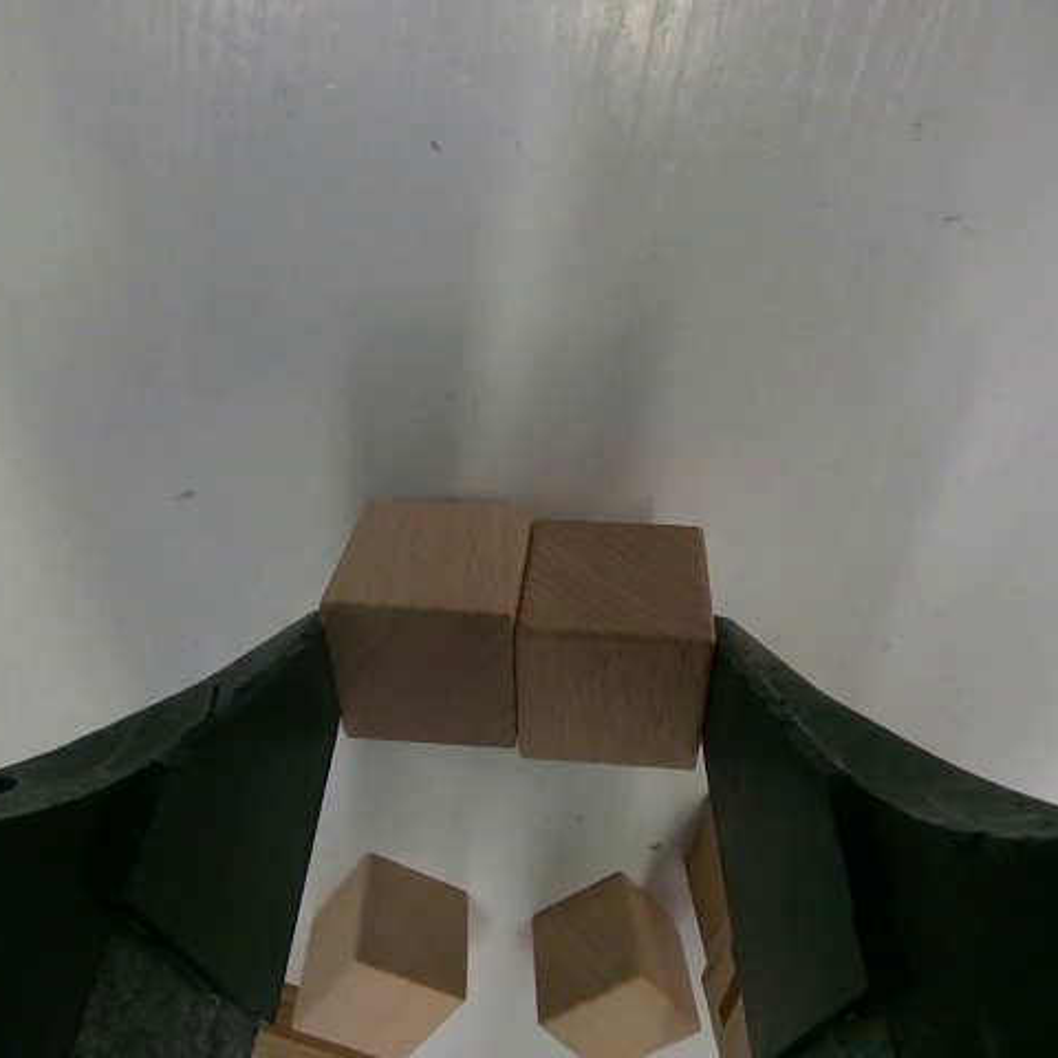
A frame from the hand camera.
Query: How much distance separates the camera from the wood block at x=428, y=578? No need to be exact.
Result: 134 millimetres
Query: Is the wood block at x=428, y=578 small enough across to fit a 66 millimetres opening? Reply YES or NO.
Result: YES
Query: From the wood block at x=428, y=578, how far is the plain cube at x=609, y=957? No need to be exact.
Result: 127 millimetres
